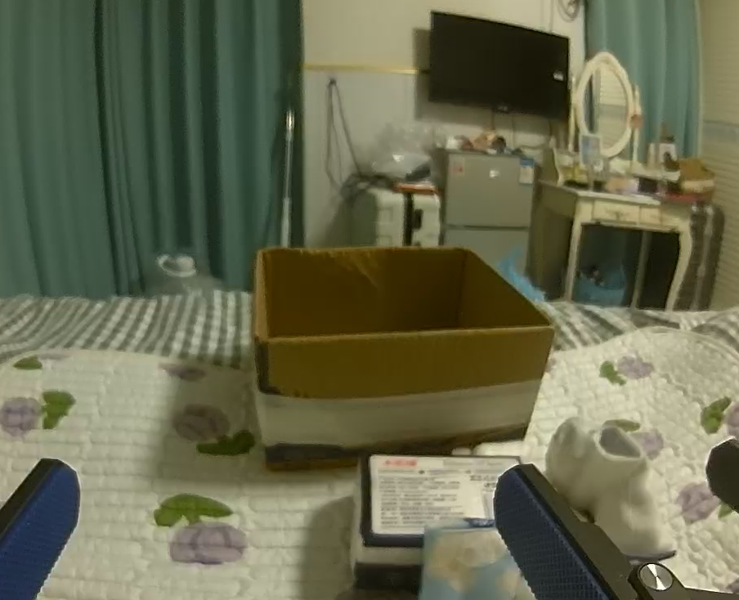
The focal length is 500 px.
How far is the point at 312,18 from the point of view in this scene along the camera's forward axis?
6.533 feet

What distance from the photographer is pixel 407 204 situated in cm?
187.9

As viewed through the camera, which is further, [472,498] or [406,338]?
[406,338]

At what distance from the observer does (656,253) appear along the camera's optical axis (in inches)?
93.09

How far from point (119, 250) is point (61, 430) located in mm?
2011

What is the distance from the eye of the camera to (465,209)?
6.424ft

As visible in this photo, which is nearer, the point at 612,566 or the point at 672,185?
the point at 612,566

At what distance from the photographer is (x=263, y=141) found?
217.3 cm

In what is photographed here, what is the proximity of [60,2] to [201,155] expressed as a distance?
95.6 centimetres

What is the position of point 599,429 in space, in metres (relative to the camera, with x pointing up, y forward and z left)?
(-0.092, 0.340, -0.174)

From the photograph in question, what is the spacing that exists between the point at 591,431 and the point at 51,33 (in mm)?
1937

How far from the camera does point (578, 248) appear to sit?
6.831ft

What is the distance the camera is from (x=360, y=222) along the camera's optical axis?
2075 mm

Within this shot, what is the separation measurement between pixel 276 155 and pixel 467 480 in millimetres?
2105

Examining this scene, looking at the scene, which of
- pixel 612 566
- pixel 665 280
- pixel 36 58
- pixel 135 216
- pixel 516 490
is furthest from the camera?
pixel 665 280

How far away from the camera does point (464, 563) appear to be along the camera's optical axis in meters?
0.229

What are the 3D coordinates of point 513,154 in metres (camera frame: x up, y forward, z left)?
(0.604, 1.998, -0.617)

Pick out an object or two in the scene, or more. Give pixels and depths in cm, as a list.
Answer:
- small blue floral tissue packet (467, 593): 22.5 cm
- white sock (610, 486): 31.0 cm
- open cardboard box (401, 347): 32.6 cm
- white floral quilt (123, 552): 26.3 cm
- printed label (430, 494): 28.0 cm
